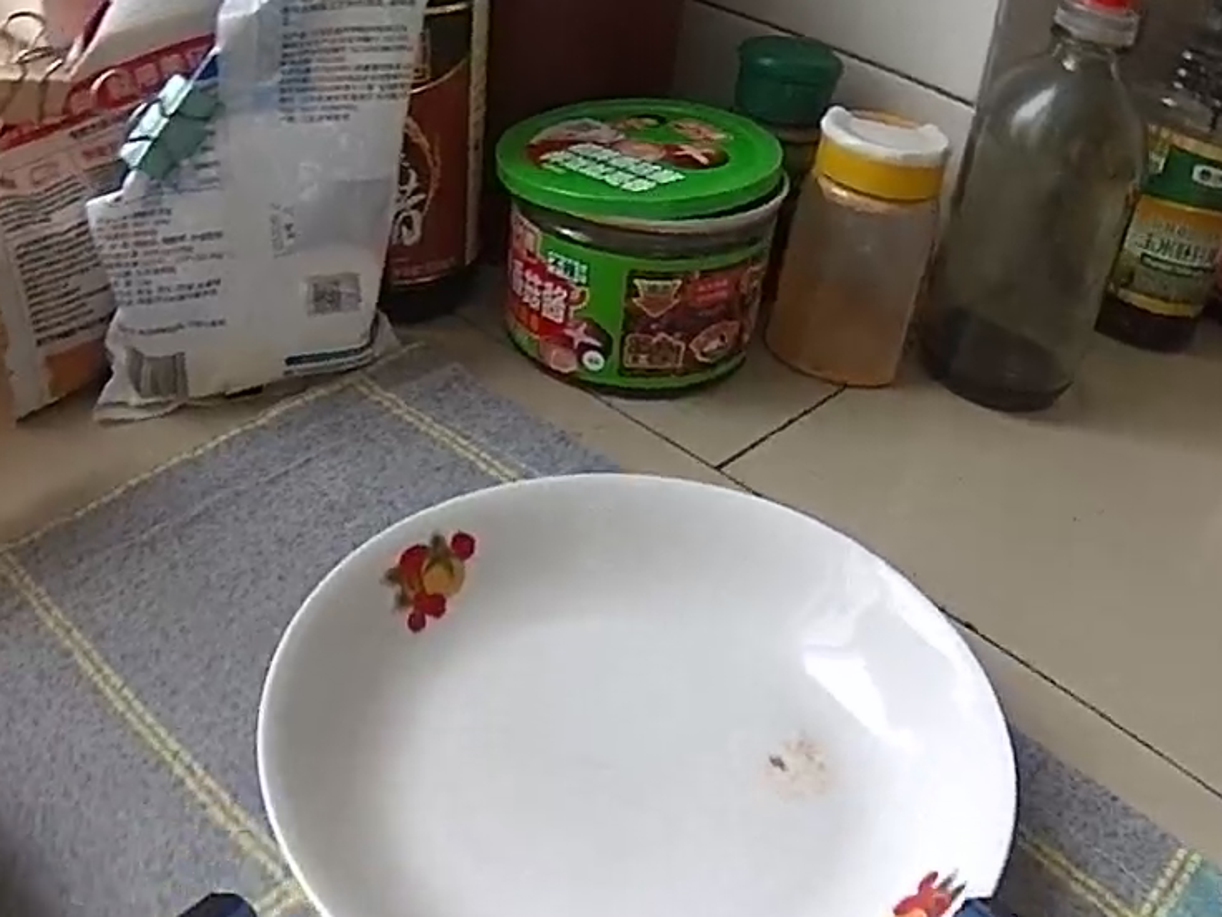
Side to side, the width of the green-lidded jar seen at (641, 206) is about 3.7 inches.
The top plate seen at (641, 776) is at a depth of 12.6 inches.
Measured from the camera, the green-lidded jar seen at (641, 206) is 15.5 inches away.
